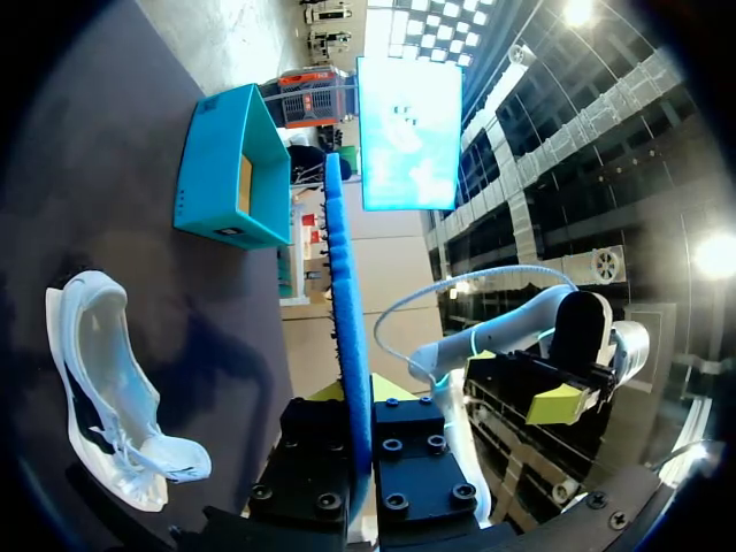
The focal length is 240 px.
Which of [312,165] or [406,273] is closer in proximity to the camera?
[312,165]

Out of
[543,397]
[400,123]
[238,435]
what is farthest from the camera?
[400,123]

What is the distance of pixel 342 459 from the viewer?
0.06 metres

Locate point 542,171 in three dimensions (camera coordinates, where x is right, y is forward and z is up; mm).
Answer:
(3595, 3605, 2237)

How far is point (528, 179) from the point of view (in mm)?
4031

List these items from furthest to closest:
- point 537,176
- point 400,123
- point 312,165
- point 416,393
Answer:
point 537,176 → point 416,393 → point 312,165 → point 400,123

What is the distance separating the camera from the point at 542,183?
389.4cm

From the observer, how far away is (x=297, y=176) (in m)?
1.82

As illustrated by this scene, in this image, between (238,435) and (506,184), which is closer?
(238,435)

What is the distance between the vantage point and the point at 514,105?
3.65 m

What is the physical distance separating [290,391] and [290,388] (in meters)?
0.02

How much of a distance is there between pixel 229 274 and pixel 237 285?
0.05 m

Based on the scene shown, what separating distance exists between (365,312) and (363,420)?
2.27 meters

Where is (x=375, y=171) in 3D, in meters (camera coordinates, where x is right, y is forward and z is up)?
(0.062, 1.418, 0.690)

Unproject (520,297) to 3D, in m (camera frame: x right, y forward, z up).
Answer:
(3.586, 4.815, -0.358)

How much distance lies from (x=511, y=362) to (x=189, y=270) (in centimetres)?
53.1

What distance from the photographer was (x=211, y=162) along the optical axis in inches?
12.81

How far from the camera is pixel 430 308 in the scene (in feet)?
7.64

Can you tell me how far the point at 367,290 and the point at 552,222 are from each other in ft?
14.38

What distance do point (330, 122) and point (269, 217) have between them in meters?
2.77

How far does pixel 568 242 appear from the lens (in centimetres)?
354.5

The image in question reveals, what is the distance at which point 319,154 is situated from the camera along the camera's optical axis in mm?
1753

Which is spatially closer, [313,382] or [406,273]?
[313,382]
